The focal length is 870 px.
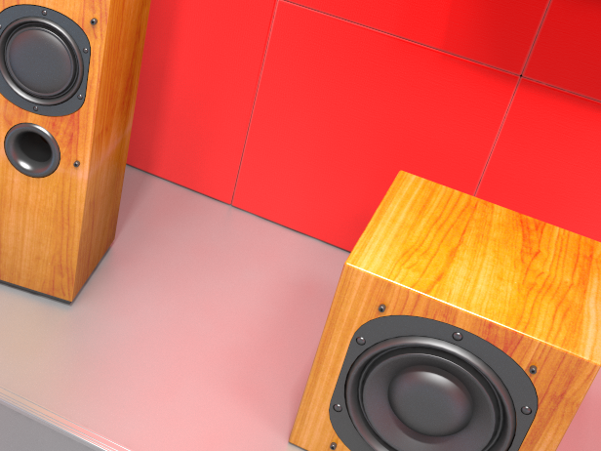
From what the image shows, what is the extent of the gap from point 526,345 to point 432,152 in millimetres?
660

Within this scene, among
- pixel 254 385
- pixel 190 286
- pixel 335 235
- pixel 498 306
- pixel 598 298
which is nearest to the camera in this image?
pixel 498 306

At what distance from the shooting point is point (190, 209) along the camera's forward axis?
6.37 feet

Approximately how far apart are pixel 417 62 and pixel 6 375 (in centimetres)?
96

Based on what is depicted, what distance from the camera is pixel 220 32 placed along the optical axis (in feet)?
5.94

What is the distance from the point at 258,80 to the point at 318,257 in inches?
15.9

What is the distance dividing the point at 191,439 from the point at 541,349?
550 millimetres

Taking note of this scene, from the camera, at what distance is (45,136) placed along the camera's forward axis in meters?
1.39

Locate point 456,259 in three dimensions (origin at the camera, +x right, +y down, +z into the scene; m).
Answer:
(0.23, 0.05, 1.31)

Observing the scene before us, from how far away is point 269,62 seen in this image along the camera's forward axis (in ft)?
5.92

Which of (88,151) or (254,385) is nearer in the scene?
(88,151)

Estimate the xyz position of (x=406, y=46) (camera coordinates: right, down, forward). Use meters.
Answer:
(0.21, -0.35, 1.70)

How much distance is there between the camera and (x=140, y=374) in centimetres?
146

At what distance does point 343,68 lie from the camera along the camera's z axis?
5.77ft

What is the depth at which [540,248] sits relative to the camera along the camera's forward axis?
1.40 metres

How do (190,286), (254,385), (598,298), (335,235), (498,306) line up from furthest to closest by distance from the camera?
(335,235)
(190,286)
(254,385)
(598,298)
(498,306)

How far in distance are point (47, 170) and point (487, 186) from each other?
0.87 m

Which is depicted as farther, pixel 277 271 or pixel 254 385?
pixel 277 271

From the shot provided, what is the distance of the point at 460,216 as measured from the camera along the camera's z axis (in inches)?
56.3

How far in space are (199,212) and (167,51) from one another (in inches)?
14.4

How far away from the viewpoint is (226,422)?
142 centimetres

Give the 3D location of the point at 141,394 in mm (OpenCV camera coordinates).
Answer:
(-261, 279, 1423)

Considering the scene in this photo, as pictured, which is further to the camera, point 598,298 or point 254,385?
point 254,385
